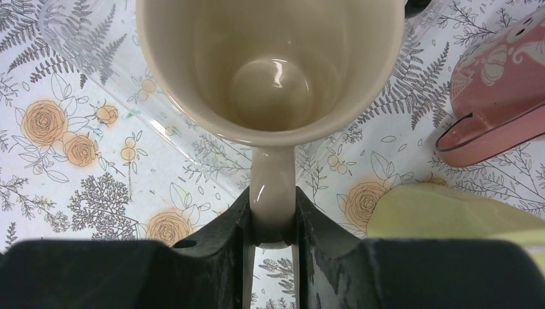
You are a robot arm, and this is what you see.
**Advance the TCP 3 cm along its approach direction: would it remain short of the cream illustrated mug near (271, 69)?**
Yes

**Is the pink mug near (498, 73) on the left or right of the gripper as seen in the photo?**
Right

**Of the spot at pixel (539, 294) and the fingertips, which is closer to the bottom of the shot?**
The spot at pixel (539, 294)

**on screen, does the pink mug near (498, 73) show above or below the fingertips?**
Above

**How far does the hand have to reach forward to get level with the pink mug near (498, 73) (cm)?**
7.3 cm

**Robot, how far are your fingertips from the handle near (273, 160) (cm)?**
4.1 cm

